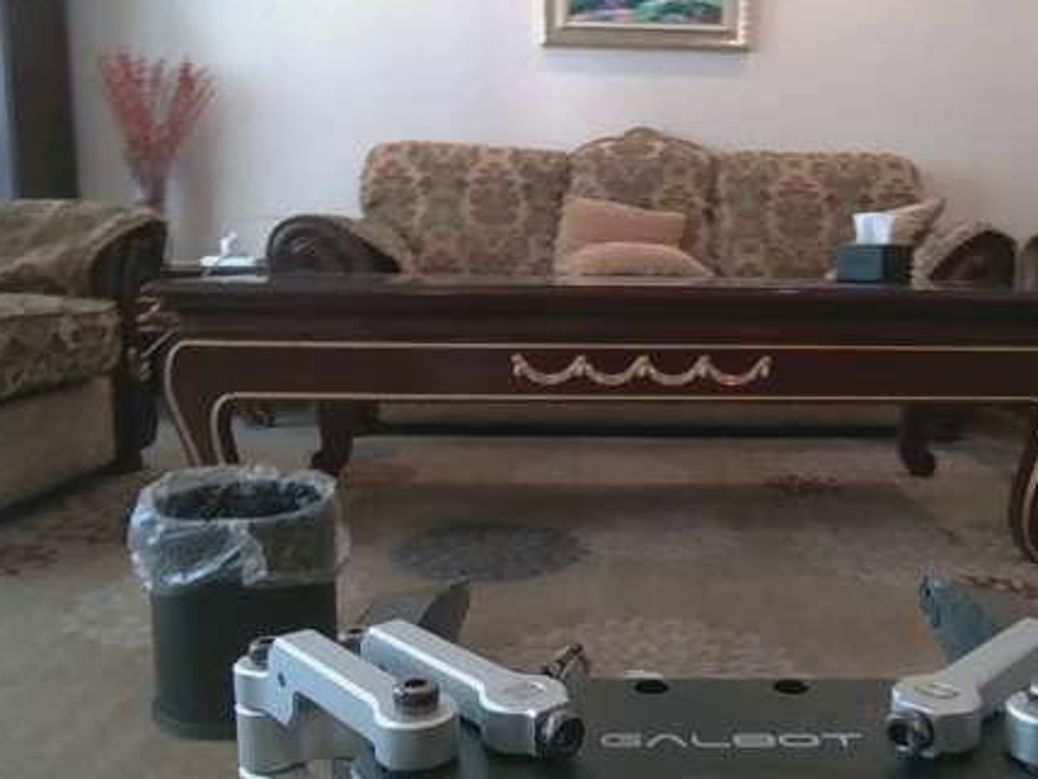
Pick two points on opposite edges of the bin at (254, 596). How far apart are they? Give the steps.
True size ≈ 20.8 cm
Endpoints: (151, 611), (338, 584)
Apparent size = √((338 - 151)² + (611 - 584)²) = 189 px
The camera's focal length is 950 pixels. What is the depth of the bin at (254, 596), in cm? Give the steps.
Distance from the camera = focal length · true size / apparent size = 950 · 20.8 / 189 = 104.6 cm
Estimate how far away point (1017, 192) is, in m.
3.77
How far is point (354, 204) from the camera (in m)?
3.65
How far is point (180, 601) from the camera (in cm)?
107.5
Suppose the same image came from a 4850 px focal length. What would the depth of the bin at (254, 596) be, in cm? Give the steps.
Distance from the camera = focal length · true size / apparent size = 4850 · 20.8 / 189 = 533.8 cm
